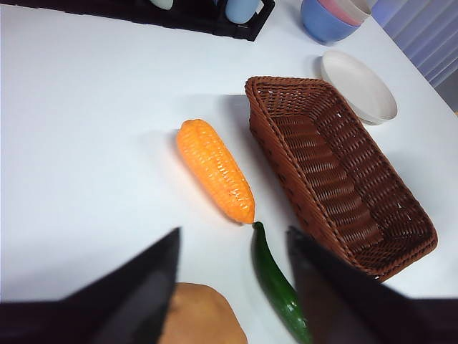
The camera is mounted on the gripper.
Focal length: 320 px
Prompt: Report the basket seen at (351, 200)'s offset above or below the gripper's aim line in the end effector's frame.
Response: 12.6 cm down

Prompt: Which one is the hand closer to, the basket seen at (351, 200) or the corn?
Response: the corn

